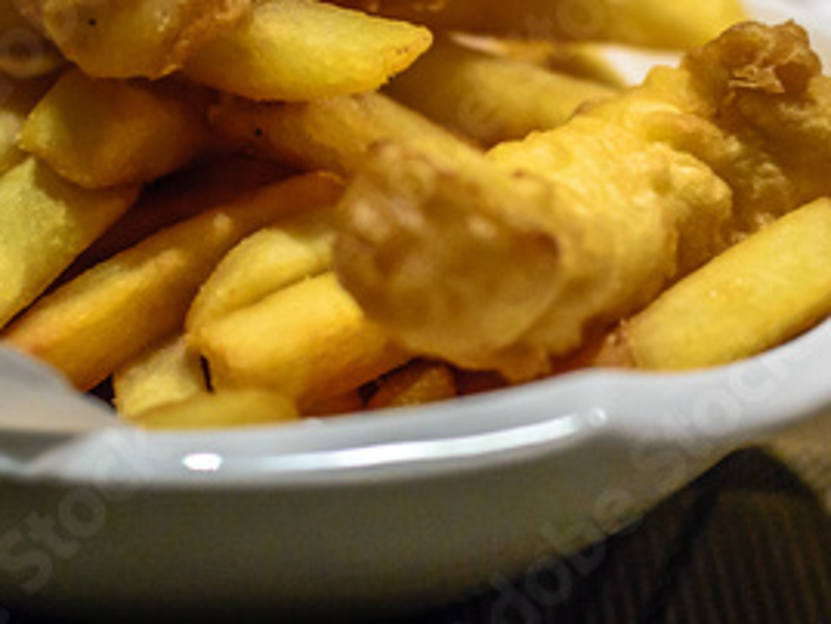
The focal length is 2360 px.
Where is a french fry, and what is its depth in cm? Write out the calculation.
Location: (146, 285)
Opposite edges: (38, 356), (322, 174)
Apparent span = sqrt((322 - 38)**2 + (356 - 174)**2) = 337 px
Physical span ~ 4.4 cm
Depth = focal length * physical span / apparent span = 2360 * 4.4 / 337 = 30.8 cm
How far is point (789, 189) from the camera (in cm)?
33.0
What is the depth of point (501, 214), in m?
0.282
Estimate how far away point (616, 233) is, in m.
0.298
